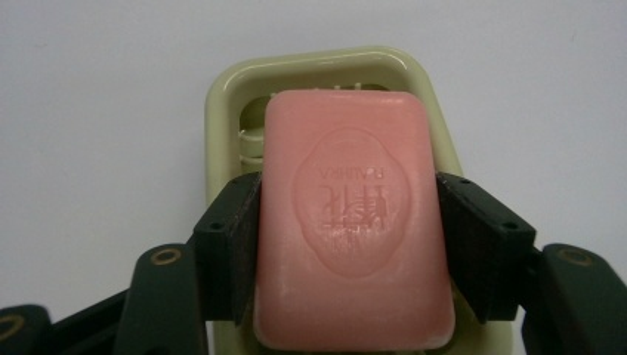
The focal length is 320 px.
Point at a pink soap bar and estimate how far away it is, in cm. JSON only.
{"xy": [354, 290], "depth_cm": 7.7}
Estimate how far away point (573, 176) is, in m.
0.140
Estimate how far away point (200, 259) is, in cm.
6.8
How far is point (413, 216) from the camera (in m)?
0.083
